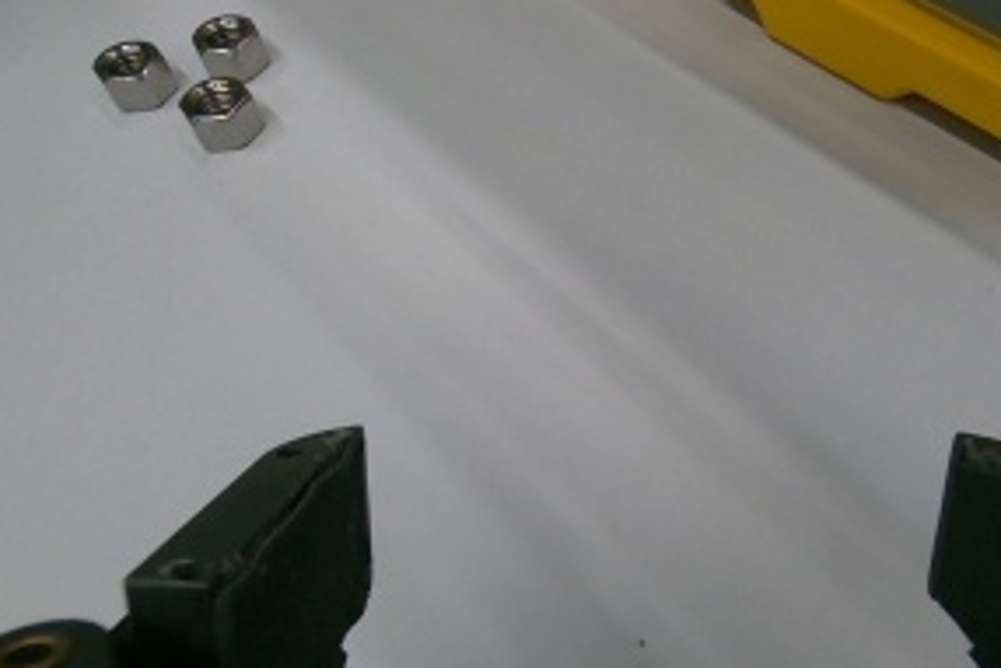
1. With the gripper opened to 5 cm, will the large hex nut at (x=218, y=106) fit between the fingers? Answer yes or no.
Yes.
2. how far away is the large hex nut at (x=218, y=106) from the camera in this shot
24.4 cm, roughly.
